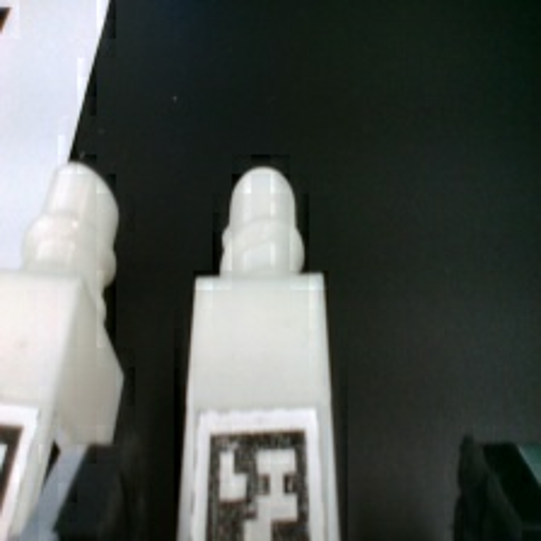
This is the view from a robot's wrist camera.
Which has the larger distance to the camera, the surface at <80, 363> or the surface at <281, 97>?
the surface at <281, 97>
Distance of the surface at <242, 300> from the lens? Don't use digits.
nine centimetres
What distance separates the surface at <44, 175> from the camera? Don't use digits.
fourteen centimetres
